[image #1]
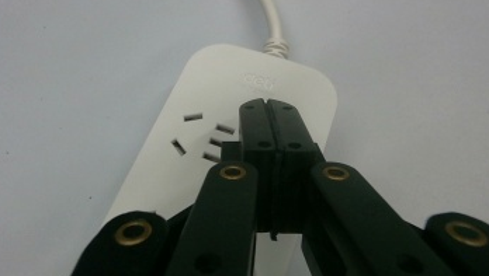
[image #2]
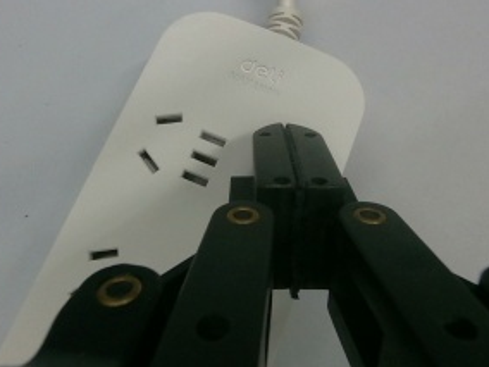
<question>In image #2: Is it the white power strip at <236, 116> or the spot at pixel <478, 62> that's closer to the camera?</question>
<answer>The white power strip at <236, 116> is closer to the camera.</answer>
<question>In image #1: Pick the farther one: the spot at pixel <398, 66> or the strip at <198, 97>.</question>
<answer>the spot at pixel <398, 66></answer>
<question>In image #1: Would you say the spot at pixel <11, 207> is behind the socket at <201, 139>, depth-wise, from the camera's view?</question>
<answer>Yes.</answer>
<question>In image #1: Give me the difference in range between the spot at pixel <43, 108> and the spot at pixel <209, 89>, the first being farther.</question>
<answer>Roughly 4 cm.</answer>
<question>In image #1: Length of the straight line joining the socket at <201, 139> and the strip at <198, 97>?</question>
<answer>They're about 2 cm apart.</answer>
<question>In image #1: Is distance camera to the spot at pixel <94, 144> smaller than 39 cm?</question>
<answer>Yes.</answer>
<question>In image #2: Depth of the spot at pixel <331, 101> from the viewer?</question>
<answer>The camera is 12 cm from the spot at pixel <331, 101>.</answer>
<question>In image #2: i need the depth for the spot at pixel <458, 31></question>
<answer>That's 15 cm.</answer>
